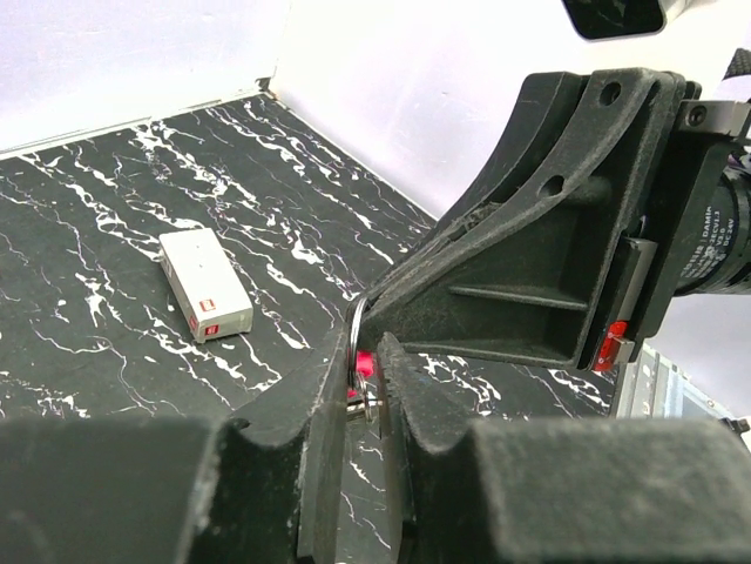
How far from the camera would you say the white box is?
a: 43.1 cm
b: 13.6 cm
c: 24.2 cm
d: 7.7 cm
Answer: a
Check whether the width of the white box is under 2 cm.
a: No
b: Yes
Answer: a
